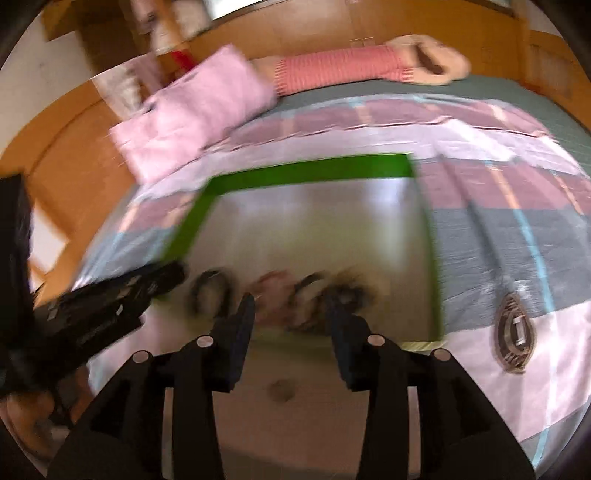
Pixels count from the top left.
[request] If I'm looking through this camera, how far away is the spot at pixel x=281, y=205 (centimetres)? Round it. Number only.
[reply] 32
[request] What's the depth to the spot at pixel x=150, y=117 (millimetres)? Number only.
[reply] 549
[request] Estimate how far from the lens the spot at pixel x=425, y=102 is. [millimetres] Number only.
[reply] 435
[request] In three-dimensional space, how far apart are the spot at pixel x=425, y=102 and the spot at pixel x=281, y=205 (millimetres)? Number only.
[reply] 491
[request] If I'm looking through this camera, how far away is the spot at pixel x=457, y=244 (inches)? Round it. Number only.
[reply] 8
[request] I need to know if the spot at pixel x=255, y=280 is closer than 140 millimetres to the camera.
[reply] No.
